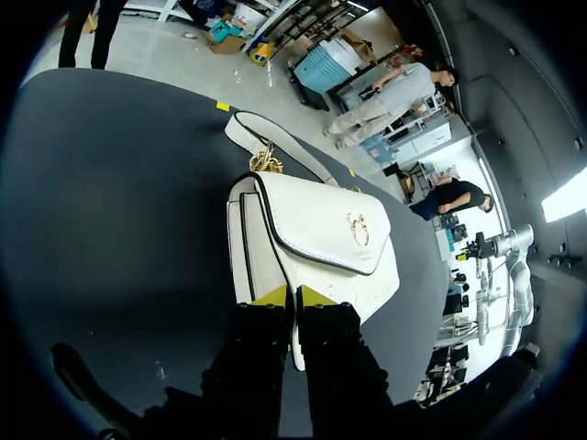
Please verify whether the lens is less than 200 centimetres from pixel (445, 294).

yes

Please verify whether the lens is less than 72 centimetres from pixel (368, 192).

yes

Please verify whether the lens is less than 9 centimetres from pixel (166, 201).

no

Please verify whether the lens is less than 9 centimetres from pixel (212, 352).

no

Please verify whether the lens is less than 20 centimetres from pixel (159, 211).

yes

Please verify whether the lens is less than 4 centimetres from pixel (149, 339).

no

